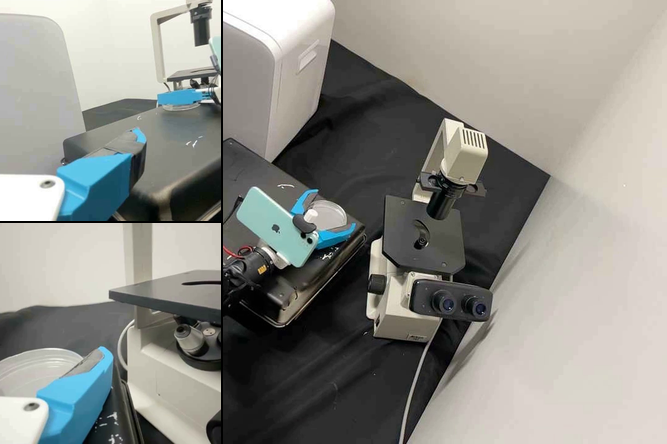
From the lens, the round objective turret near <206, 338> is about 0.23 m away.
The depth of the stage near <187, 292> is 0.20 m.
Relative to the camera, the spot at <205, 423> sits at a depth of 0.23 m.
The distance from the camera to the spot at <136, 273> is 0.31 m.
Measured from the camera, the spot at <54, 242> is 0.88 m away.
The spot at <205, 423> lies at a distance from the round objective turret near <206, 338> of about 0.09 m.
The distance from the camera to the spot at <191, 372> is 0.23 m.
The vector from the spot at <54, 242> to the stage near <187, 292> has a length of 0.83 m.
